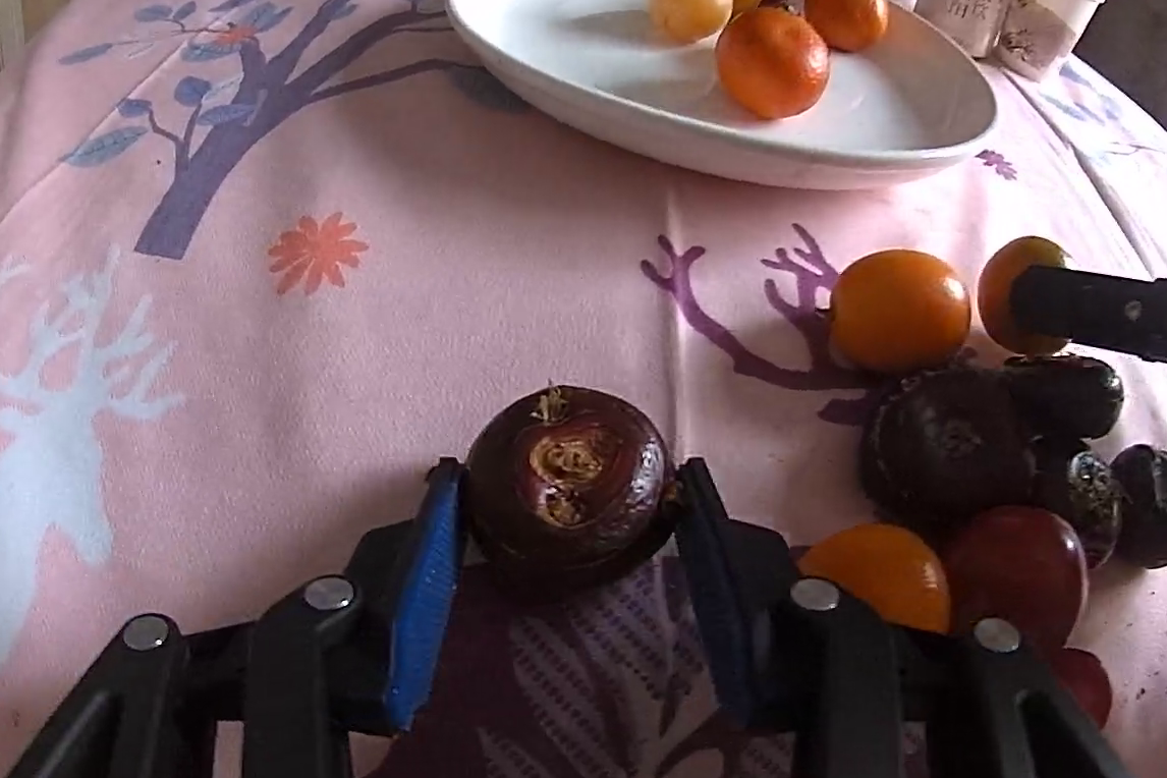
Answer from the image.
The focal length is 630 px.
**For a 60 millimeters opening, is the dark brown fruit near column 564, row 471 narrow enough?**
yes

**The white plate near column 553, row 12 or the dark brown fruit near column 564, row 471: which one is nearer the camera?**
The dark brown fruit is nearer the lens.

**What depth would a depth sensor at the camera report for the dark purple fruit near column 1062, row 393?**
That's 122 millimeters.

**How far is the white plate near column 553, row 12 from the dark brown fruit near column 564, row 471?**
It comes to 251 millimeters.

